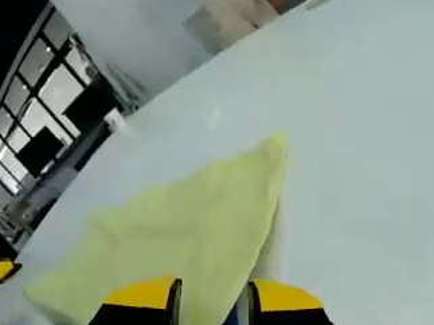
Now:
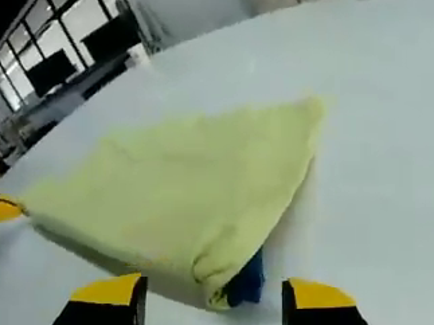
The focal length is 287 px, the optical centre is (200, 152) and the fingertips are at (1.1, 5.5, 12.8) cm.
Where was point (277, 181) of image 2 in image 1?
[243, 243]
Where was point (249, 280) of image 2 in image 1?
out of view
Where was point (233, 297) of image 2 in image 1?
out of view
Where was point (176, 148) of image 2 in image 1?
[155, 220]
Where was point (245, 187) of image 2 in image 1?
[214, 254]
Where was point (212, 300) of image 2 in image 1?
out of view
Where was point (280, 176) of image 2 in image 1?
[245, 236]
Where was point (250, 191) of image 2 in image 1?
[218, 258]
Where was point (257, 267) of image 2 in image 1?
out of view
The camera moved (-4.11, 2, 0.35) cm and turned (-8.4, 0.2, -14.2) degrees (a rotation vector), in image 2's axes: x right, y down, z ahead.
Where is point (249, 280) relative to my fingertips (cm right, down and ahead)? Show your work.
In image 1: out of view, so can't triangulate
Depth ~ 13.8 cm
Right of the camera ~ 2.5 cm
Down from the camera ~ 6.7 cm
From the fingertips = (right, down, depth) - fingertips = (2.5, 6.7, 13.8) - (1.1, 5.5, 12.8) = (1.4, 1.2, 1.0) cm
Between the fingers? maybe
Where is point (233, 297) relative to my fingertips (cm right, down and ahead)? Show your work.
In image 1: out of view, so can't triangulate
Depth ~ 13.4 cm
Right of the camera ~ 1.7 cm
Down from the camera ~ 7.5 cm
From the fingertips = (right, down, depth) - fingertips = (1.7, 7.5, 13.4) - (1.1, 5.5, 12.8) = (0.6, 2.0, 0.6) cm
Between the fingers? no
